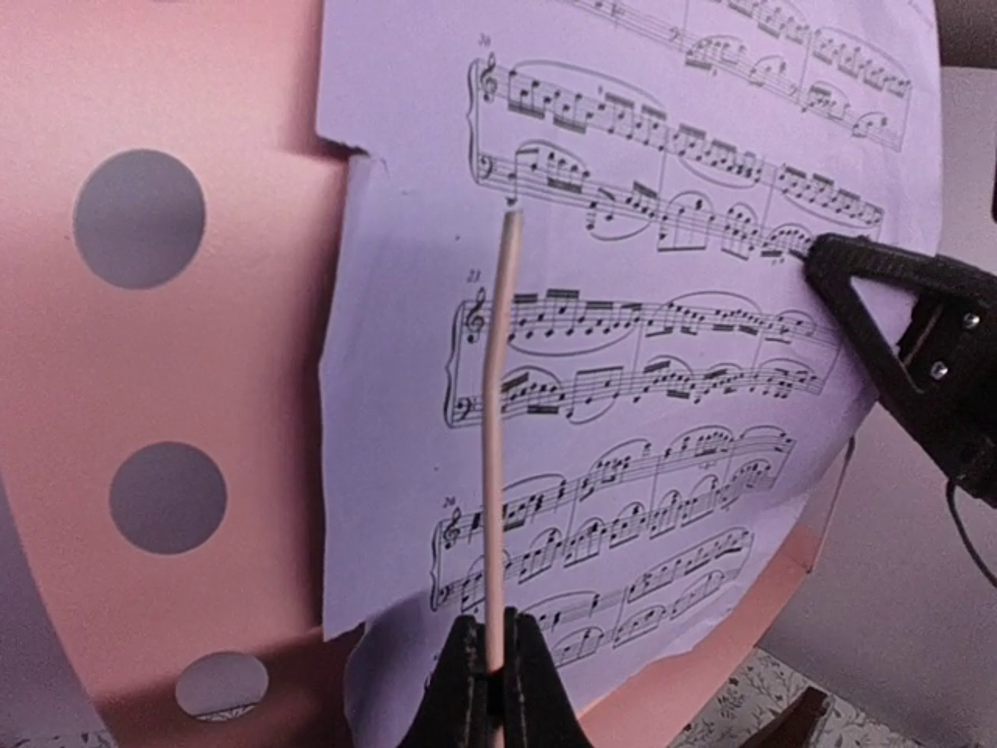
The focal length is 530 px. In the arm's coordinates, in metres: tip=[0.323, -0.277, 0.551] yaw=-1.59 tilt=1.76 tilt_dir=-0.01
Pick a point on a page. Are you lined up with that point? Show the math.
Page: at (676, 144)
Going straight down, the gripper lands at: (495, 635)
Gap right in the picture ~ 0.038 m
Gap up in the picture ~ 0.055 m
Picture right, in the arm's axes = (cos(yaw), sin(yaw)) = (cos(-1.59), sin(-1.59)) = (-0.019, -1.000)
Picture up, in the arm's axes = (-sin(yaw), cos(yaw)) = (1.000, -0.019)
Move = gap right * picture right + gap up * picture up = 0.038 * (-0.019, -1.000) + 0.055 * (1.000, -0.019) = (0.054, -0.039) m
New position = tip + move = (0.323, -0.277) + (0.054, -0.039) = (0.377, -0.316) m
Distance to move = sqrt(0.054**2 + (-0.039)**2) = 0.067 m
Lined up (within 0.02 m)? 0.067 >= 0.02, so no
